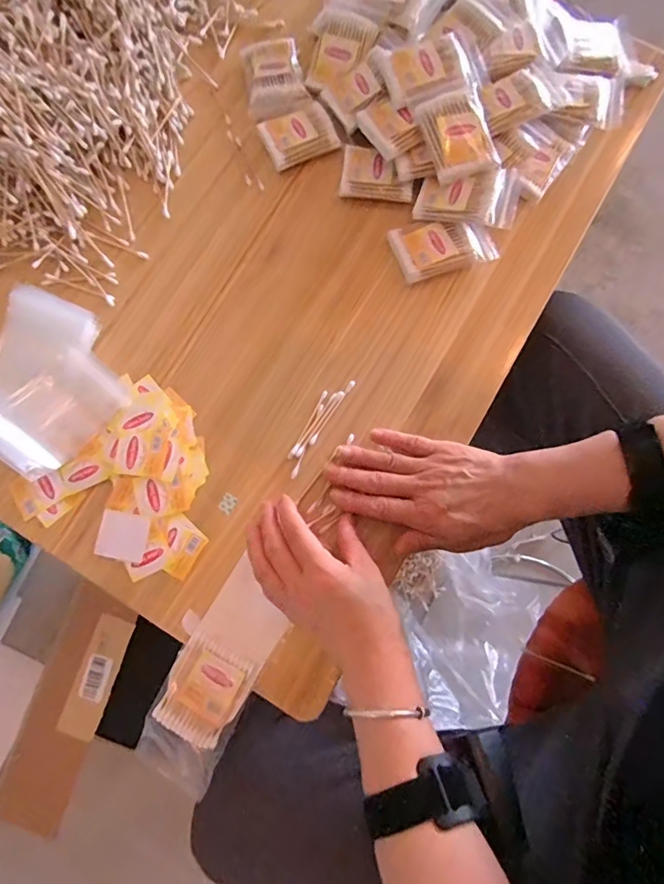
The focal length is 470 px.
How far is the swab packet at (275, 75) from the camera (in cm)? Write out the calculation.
Opposite edges: (261, 41), (281, 115)
Real size ≈ 8.6 cm
Size in pixels = sqrt((281 - 261)^2 + (115 - 41)^2) = 77 px
Distance from the camera = focal length * real size / size in pixels = 470 * 8.6 / 77 = 52.5 cm
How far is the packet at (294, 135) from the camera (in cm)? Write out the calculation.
Opposite edges: (266, 152), (332, 121)
Real size ≈ 7.8 cm
Size in pixels = sqrt((332 - 266)^2 + (152 - 121)^2) = 73 px
Distance from the camera = focal length * real size / size in pixels = 470 * 7.8 / 73 = 50.2 cm
